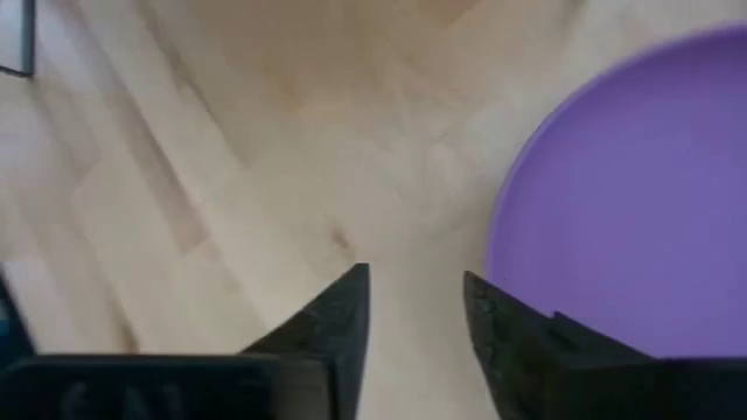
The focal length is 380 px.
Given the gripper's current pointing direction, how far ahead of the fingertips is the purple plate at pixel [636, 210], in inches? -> 2.4in
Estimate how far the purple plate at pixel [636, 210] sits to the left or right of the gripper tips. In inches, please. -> right: 4.2in
